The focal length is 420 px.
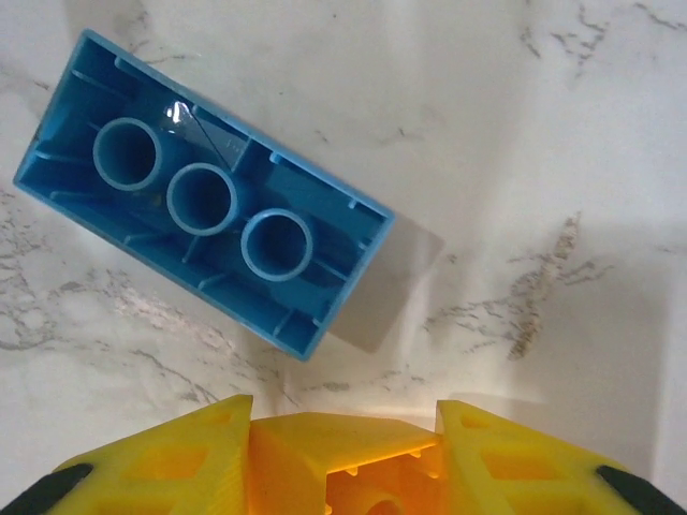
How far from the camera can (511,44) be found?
0.090 metres

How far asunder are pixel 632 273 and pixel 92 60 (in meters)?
0.118

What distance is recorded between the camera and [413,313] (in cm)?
9.8

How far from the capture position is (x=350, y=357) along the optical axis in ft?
0.329

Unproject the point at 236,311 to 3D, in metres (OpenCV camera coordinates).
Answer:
(-0.019, 0.009, 0.076)

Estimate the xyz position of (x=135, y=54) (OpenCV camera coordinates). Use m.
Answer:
(-0.048, -0.048, 0.096)

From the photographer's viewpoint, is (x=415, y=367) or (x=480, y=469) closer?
(x=480, y=469)

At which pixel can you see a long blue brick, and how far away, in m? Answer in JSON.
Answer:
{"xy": [205, 193], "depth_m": 0.083}

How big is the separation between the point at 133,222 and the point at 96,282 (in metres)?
0.031

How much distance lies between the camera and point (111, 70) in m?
0.078

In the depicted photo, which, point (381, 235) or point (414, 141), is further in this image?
point (414, 141)

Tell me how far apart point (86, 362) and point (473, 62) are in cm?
11.6

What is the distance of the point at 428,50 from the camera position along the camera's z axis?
91mm

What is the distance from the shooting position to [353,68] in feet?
0.305

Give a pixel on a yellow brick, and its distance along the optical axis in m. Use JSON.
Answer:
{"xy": [341, 460], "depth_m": 0.068}

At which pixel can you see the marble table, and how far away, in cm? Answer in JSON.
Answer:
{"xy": [558, 161], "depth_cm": 9.2}

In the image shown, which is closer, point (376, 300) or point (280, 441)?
point (280, 441)

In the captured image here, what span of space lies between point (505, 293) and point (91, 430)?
0.108 meters

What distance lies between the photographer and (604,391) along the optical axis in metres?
0.097

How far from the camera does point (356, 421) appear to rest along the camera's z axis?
9.6 centimetres
